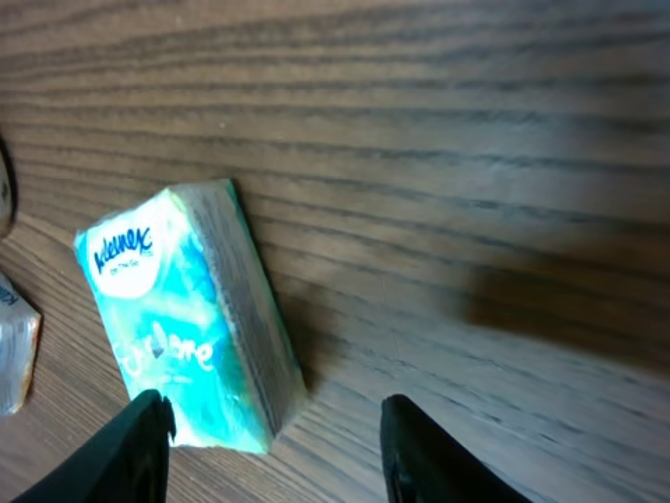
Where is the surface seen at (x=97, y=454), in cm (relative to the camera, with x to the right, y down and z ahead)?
(-3.5, 3.0, 6.3)

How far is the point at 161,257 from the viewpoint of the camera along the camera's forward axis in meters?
0.113

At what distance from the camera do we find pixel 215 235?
0.384ft

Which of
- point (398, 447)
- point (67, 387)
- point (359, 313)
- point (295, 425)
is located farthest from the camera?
point (67, 387)

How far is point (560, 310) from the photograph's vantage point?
0.338ft

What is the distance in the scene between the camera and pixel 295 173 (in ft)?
0.404

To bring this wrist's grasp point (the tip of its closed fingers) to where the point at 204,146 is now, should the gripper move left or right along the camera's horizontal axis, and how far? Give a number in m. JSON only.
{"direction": "left", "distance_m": 0.029}

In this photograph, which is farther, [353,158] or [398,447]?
[353,158]

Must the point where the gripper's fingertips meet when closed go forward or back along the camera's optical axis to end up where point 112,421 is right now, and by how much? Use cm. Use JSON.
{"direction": "back", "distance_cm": 2.0}

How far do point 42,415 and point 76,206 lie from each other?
0.137m

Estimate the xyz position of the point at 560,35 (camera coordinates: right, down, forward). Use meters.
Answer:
(0.042, -0.041, 0.090)

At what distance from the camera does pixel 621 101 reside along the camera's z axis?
8.9 centimetres

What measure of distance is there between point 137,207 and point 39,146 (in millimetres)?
94

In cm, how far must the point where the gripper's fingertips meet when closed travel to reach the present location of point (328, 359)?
4.1

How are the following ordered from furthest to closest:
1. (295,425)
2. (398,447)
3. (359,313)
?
1. (295,425)
2. (359,313)
3. (398,447)

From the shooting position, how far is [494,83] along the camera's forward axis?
97 millimetres

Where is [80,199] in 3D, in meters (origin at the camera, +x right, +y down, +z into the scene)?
(-0.101, -0.021, 0.169)

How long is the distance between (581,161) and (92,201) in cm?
15.9

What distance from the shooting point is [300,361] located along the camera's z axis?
139mm

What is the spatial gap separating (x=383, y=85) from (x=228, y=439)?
9.9cm

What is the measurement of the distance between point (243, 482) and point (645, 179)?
156 mm

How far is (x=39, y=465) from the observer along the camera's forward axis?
0.250 meters

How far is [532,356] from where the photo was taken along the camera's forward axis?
0.355 feet

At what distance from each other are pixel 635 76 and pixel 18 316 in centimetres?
23.6

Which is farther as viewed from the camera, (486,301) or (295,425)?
(295,425)

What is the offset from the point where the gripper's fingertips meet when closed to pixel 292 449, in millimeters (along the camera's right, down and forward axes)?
(-4, 32, 56)

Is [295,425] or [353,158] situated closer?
[353,158]
